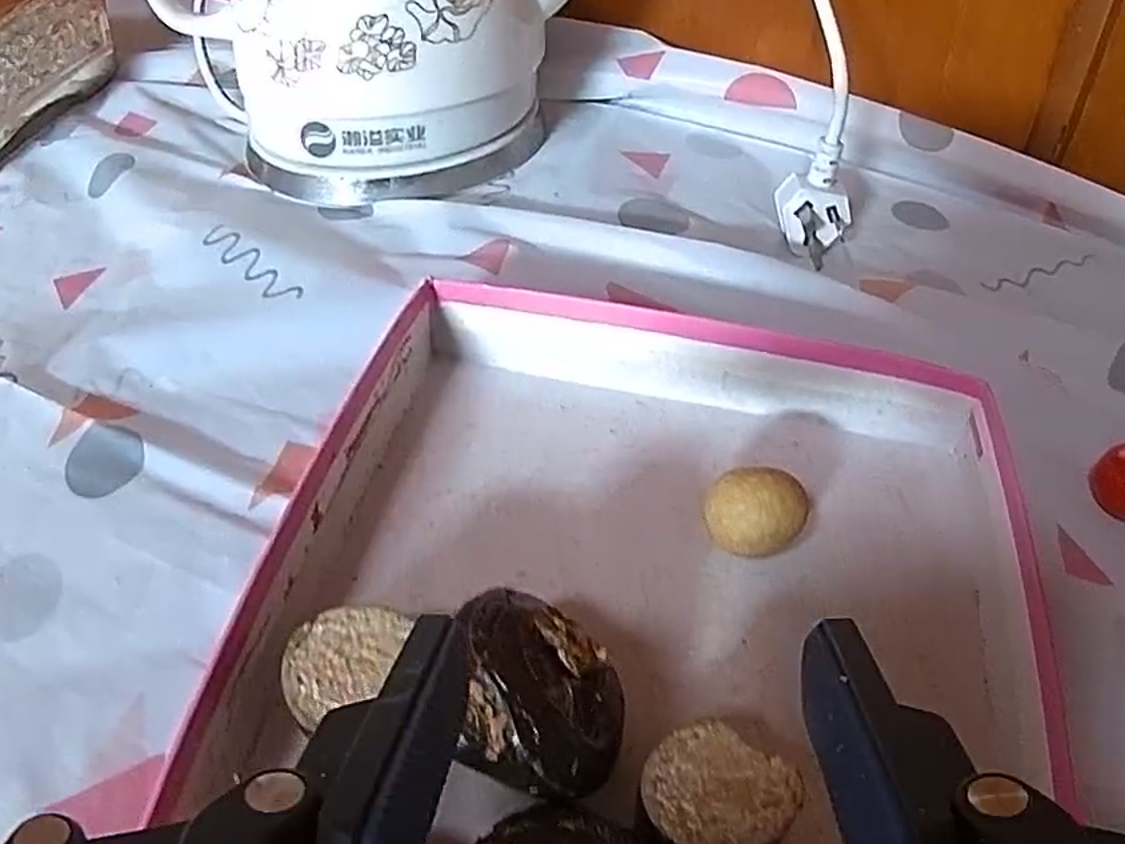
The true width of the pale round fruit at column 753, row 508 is 3 cm.
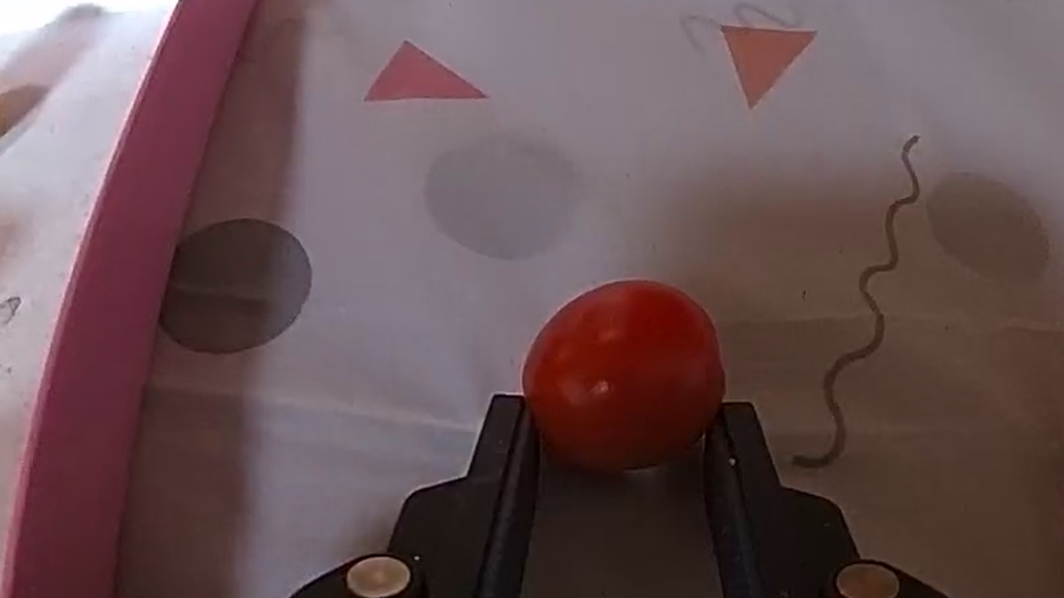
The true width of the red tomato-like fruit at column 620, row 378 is 3 cm.
